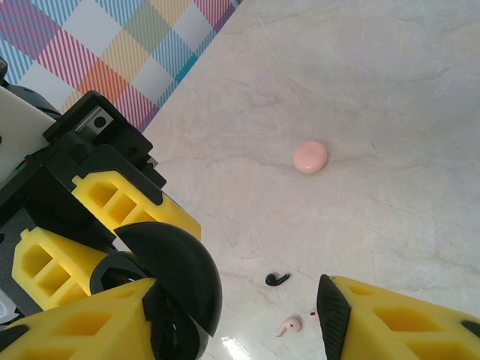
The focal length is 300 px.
farther one between the lid and the pink puck ... The pink puck
gripper opening for the pink puck ... 51 mm
